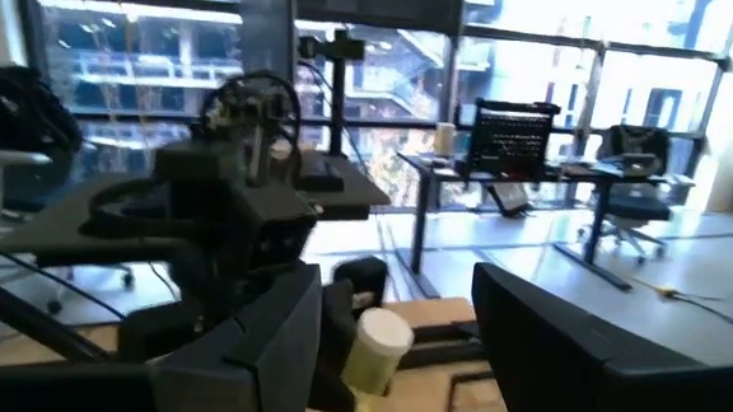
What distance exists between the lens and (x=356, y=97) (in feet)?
11.90

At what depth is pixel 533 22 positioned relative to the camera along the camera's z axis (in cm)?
376.1

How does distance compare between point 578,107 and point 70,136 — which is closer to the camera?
point 70,136

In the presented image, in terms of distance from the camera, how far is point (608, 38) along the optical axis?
3.96 meters

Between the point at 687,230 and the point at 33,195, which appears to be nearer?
the point at 33,195

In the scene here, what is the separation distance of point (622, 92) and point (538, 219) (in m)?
1.58

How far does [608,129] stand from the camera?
3522 millimetres

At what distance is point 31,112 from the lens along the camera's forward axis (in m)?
2.02

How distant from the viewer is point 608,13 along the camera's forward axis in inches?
153.43

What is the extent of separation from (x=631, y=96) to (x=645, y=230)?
1440 millimetres

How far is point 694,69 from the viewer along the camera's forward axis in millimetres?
4262

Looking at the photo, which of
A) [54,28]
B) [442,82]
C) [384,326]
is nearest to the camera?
[384,326]

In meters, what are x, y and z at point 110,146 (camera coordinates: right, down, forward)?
(-1.899, -0.438, 3.019)

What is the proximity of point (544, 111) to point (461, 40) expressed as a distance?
1.75 metres

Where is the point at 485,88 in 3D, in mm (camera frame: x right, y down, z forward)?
(1110, -1097, 3841)

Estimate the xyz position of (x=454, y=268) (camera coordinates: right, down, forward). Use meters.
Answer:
(0.614, 0.437, 2.856)

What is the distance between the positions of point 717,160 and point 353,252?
4.11m

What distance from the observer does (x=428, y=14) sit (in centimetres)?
341.7

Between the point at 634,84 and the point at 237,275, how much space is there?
4.95 metres

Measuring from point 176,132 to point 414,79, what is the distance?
207.6 centimetres

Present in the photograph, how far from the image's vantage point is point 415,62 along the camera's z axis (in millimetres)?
3652

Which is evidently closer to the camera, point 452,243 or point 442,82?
point 452,243

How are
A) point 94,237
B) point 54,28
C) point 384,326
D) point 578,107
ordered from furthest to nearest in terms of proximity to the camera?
point 578,107, point 54,28, point 94,237, point 384,326
